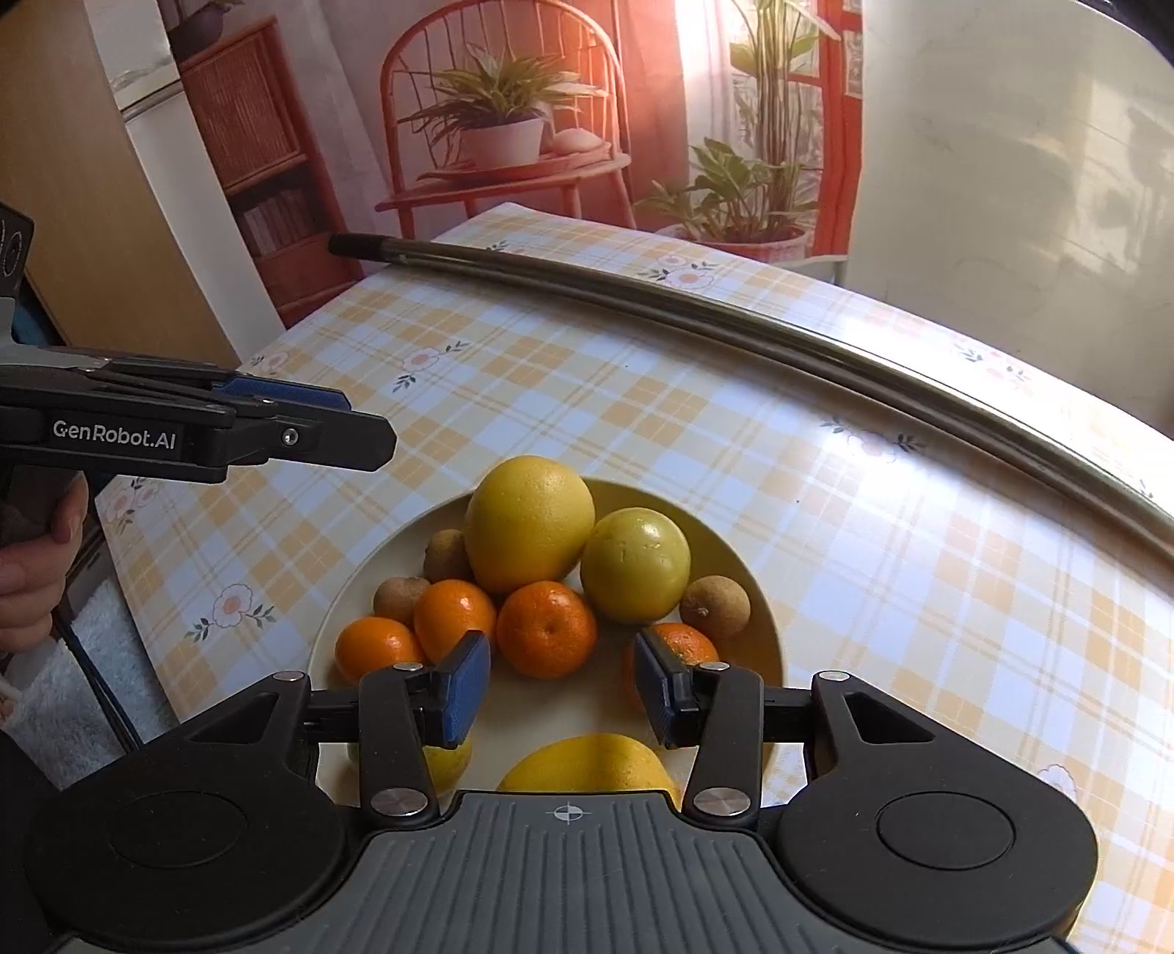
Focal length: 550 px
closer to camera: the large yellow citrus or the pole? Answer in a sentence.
Of the large yellow citrus and the pole, the lower depth value goes to the large yellow citrus.
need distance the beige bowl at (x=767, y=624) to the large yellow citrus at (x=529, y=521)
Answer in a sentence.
The beige bowl and the large yellow citrus are 10.3 cm apart.
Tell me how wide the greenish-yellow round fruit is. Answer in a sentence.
To grasp the greenish-yellow round fruit, the gripper must open about 4.4 cm.
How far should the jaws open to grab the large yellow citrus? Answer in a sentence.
The width across the large yellow citrus works out to 5.8 cm.
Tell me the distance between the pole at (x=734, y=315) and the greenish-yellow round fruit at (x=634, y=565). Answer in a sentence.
The greenish-yellow round fruit lies at a distance from the pole of about 21.8 cm.
